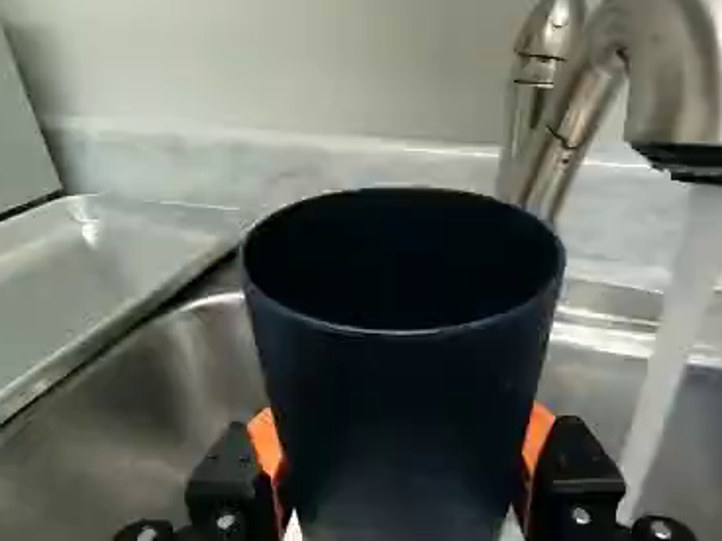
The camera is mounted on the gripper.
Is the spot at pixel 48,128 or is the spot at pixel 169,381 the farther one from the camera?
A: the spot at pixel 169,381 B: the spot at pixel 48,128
B

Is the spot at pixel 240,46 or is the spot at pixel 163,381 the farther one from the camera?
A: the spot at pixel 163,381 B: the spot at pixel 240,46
B

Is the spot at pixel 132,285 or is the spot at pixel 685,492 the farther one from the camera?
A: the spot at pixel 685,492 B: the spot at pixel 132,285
B

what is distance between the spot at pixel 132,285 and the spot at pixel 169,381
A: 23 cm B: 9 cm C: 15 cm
B

